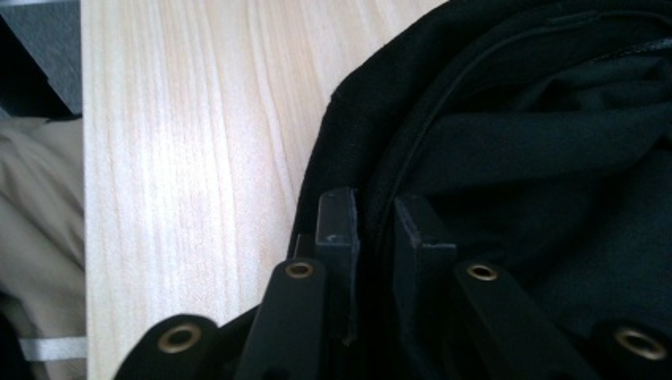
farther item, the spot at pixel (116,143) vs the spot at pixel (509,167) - the spot at pixel (116,143)
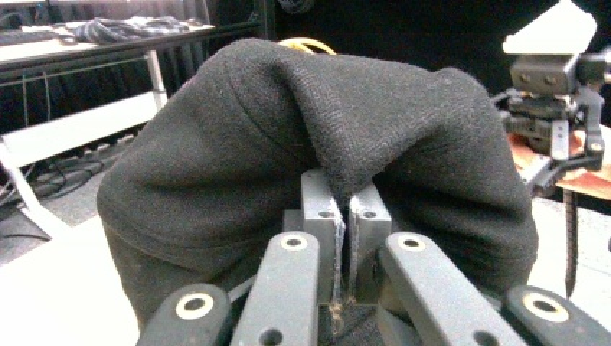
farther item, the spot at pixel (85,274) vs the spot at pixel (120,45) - the spot at pixel (120,45)
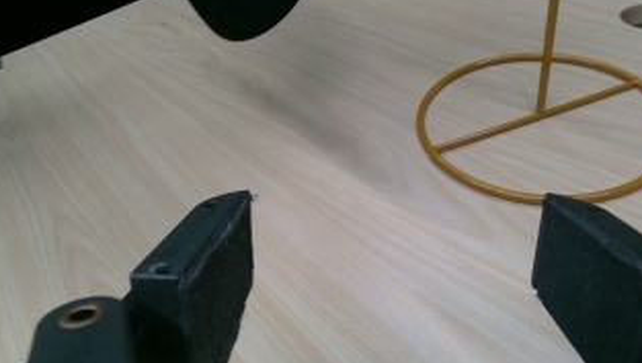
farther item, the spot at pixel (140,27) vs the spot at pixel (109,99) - the spot at pixel (140,27)
